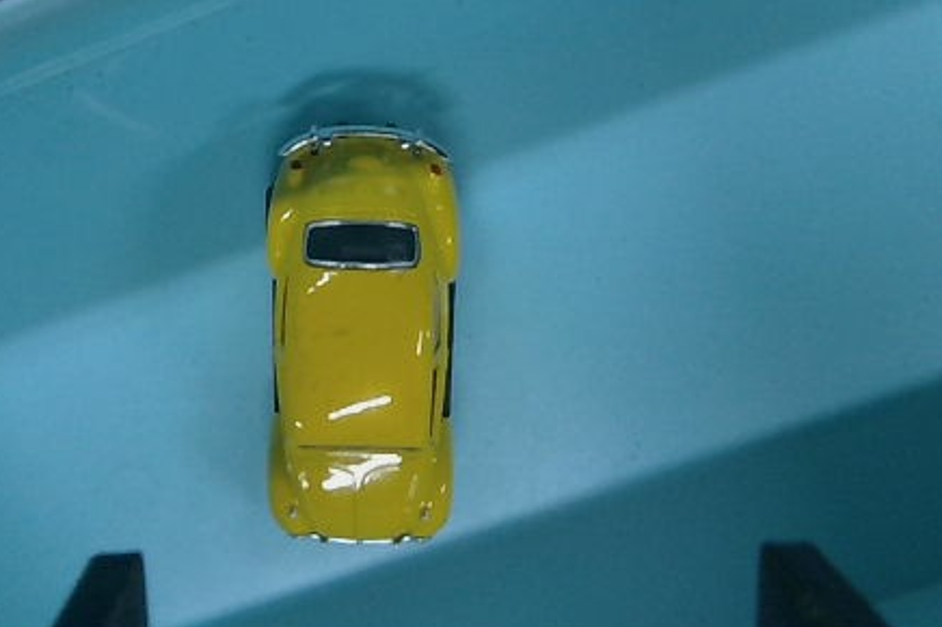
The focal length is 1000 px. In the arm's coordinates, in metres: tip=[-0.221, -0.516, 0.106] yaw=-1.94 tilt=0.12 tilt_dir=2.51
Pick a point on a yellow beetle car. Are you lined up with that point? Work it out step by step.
Yellow beetle car: pixel (359, 197)
Going straight down, the gripper lands at: (435, 399)
Offset right in the picture ≈ -0.016 m
Offset up in the picture ≈ 0.047 m
Picture right, in the arm's axes = (cos(yaw), sin(yaw)) = (cos(-1.94), sin(-1.94)) = (-0.361, -0.933)
Picture up, in the arm's axes = (-sin(yaw), cos(yaw)) = (0.933, -0.361)
Move = offset right · picture right + offset up · picture up = -0.016 · (-0.361, -0.933) + 0.047 · (0.933, -0.361) = (0.050, -0.002) m
New position = tip + move = (-0.221, -0.516) + (0.050, -0.002) = (-0.171, -0.518) m
Distance to move = √(0.050² + (-0.002)²) = 0.050 m
Lined up (within 0.02 m)? 0.050 ≥ 0.02, so no
